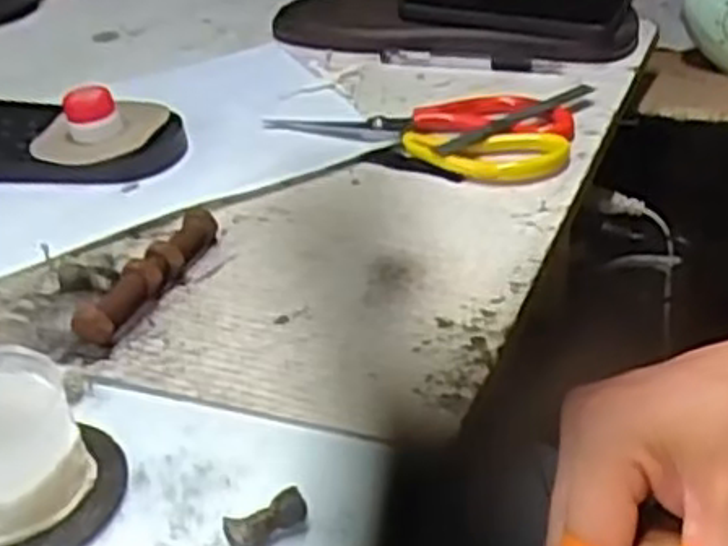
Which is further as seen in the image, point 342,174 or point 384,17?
point 384,17

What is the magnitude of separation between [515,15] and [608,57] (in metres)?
0.074

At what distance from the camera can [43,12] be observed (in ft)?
2.845

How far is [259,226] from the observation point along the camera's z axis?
58.3 centimetres

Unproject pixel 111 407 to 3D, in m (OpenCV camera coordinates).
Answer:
(-0.111, 0.061, 0.452)

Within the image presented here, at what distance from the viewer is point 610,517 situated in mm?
304

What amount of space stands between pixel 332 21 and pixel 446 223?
281mm

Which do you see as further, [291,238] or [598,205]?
[598,205]

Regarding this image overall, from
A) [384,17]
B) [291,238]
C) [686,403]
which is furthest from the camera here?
[384,17]

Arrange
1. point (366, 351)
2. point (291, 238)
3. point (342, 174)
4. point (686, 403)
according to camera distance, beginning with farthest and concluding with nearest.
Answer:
1. point (342, 174)
2. point (291, 238)
3. point (366, 351)
4. point (686, 403)

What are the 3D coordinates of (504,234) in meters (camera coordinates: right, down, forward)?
(0.080, -0.021, 0.554)

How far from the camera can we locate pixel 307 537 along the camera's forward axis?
14.98 inches

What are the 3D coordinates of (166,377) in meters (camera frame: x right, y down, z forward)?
(-0.092, 0.051, 0.479)

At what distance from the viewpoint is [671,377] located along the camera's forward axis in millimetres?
314

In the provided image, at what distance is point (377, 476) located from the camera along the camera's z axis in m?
0.407

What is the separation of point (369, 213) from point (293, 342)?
118mm

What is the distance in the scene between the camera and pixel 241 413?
44.0 centimetres

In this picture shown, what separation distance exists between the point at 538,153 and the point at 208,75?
27.4 centimetres

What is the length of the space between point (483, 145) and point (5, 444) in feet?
1.130

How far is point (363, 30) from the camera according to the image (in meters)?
0.771

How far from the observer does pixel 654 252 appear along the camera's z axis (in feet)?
2.283

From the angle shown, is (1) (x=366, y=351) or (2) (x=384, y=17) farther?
(2) (x=384, y=17)

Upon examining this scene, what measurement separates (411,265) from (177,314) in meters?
0.124
